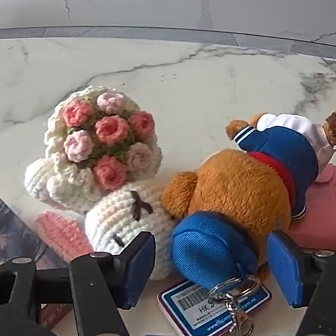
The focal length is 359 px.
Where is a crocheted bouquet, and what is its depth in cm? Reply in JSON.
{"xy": [101, 146], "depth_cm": 18.0}
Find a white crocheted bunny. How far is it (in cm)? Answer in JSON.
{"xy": [126, 217], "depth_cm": 17.4}
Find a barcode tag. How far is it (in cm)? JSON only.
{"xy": [206, 307], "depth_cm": 18.5}
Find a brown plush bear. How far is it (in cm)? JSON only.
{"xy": [236, 189], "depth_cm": 17.6}
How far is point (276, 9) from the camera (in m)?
1.42
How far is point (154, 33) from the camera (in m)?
1.35
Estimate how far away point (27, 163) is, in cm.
25.0
